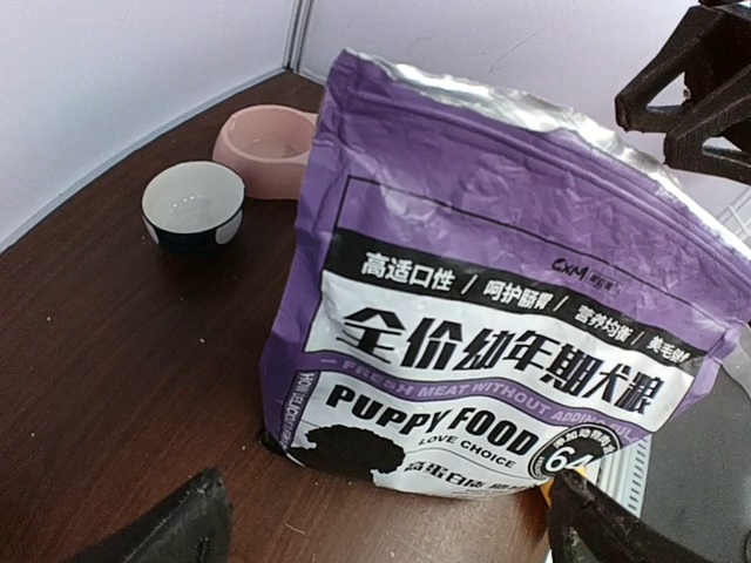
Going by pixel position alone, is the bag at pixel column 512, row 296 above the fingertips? yes
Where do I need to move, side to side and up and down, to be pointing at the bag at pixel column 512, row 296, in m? 0.050 m to the right, 0.022 m up
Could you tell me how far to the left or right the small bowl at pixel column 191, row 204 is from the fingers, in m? 0.230 m to the left
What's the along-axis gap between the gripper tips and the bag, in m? 0.079 m
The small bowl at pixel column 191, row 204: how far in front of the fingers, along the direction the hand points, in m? 0.355 m
